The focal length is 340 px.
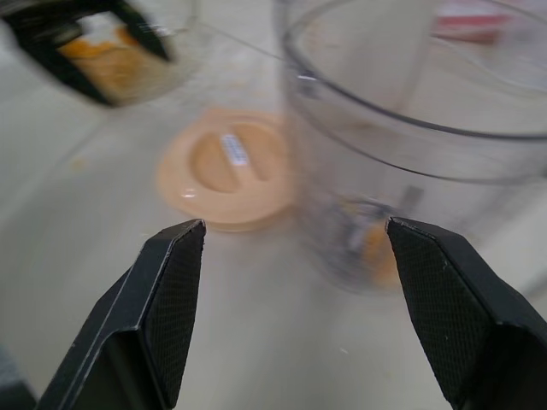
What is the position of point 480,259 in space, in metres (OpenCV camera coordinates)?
(0.043, 0.011, 0.069)

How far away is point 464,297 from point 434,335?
1.5cm

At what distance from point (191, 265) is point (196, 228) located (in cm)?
1.1

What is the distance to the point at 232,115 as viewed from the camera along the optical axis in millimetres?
320

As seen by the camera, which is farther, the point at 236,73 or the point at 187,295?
the point at 236,73

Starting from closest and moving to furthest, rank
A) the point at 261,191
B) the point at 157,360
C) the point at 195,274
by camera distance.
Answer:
the point at 157,360, the point at 195,274, the point at 261,191

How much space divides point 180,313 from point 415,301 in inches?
2.21

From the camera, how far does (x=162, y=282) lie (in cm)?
6.4

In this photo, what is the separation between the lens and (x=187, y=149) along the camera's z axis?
30.2cm

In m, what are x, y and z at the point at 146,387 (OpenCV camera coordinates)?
(-0.022, 0.033, 0.060)

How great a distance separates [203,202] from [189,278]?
0.195 m

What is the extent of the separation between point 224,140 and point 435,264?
254 millimetres

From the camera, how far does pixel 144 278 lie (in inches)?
2.53

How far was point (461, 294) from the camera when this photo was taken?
64 mm

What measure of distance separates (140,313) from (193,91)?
1.161ft

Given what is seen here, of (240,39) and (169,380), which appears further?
(240,39)

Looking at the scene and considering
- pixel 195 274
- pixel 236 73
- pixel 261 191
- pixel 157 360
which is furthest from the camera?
pixel 236 73

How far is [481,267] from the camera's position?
0.217 feet

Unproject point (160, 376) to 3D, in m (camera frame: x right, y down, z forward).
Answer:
(-0.020, 0.032, 0.062)

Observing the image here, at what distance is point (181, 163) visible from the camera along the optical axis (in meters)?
0.295

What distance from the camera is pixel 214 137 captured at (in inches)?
12.13

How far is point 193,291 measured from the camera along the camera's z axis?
0.285ft

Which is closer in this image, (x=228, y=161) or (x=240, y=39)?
(x=228, y=161)
